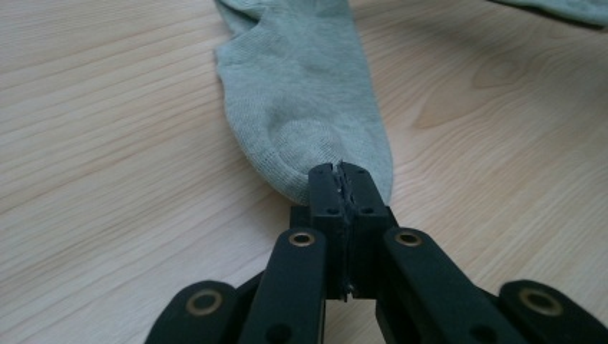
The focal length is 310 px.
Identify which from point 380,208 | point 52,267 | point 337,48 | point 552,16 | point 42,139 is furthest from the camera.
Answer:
point 552,16

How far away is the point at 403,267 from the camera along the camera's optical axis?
6.2cm

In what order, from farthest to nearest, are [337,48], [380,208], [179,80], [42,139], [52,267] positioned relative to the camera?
[337,48] → [179,80] → [42,139] → [52,267] → [380,208]

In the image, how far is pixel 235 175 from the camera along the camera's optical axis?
0.135 metres

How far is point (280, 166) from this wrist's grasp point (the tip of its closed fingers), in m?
0.022

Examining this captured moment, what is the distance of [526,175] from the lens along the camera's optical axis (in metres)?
0.155

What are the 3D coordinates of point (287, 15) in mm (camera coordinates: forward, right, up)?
(187, -10, 95)

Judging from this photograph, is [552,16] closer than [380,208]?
No

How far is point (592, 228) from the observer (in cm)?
14.4

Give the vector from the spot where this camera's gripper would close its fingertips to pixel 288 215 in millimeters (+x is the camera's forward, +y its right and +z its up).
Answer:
(15, -16, -10)

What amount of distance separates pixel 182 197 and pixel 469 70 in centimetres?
18.1

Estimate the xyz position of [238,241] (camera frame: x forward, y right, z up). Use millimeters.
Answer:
(121, -25, -27)

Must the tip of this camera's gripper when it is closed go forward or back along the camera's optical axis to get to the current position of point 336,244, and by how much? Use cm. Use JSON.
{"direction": "back", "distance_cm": 3.5}

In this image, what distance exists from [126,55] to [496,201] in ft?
0.655

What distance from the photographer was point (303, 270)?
0.202ft

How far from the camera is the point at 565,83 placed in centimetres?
19.7

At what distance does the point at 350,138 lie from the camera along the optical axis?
14.2 cm

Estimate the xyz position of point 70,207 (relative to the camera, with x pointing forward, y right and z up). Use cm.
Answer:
(11.9, -9.0, -1.3)

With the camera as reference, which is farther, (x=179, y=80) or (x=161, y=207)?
(x=179, y=80)

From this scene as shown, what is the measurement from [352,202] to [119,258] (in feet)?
0.288

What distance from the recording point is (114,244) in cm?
11.4

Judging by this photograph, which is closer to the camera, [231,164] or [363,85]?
[231,164]

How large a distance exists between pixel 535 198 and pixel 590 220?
0.026 m

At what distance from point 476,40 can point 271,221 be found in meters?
0.189

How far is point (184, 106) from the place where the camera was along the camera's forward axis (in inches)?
5.93

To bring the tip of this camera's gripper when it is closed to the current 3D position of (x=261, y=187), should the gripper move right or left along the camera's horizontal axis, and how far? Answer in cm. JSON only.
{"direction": "left", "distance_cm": 2.8}

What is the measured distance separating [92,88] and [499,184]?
0.203 meters
